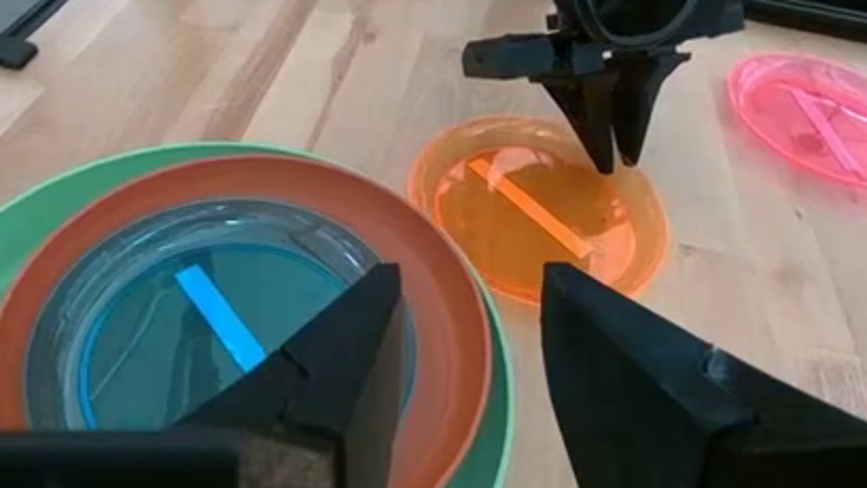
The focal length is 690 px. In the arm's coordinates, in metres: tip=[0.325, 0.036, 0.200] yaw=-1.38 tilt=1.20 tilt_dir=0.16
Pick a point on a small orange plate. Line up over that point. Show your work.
Small orange plate: at (509, 187)
Going straight down, the gripper lands: below the image
Gap right in the image ≈ 0.076 m
Gap up in the image ≈ 0.250 m
Image right, in the arm's axes = (cos(yaw), sin(yaw)) = (cos(-1.38), sin(-1.38)) = (0.190, -0.982)
Image up, in the arm's axes = (-sin(yaw), cos(yaw)) = (0.982, 0.190)
Move = gap right · image right + gap up · image up = 0.076 · (0.190, -0.982) + 0.250 · (0.982, 0.190) = (0.260, -0.027) m
New position = tip + move = (0.325, 0.036) + (0.260, -0.027) = (0.585, 0.009) m
Distance to move = √(0.260² + (-0.027)²) = 0.261 m
Already lined up (within 0.02 m)? 0.261 ≥ 0.02, so no
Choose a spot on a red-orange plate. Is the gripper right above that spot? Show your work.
Red-orange plate: at (310, 185)
Going straight down, the gripper lands: below the image
Gap right in the image ≈ -0.043 m
Gap up in the image ≈ 0.182 m
Image right, in the arm's axes = (cos(yaw), sin(yaw)) = (cos(-1.38), sin(-1.38)) = (0.190, -0.982)
Image up, in the arm's axes = (-sin(yaw), cos(yaw)) = (0.982, 0.190)
Move = gap right · image right + gap up · image up = -0.043 · (0.190, -0.982) + 0.182 · (0.982, 0.190) = (0.171, 0.077) m
New position = tip + move = (0.325, 0.036) + (0.171, 0.077) = (0.496, 0.113) m
Distance to move = √(0.171² + 0.077²) = 0.188 m
Lined up (within 0.02 m)? 0.188 ≥ 0.02, so no
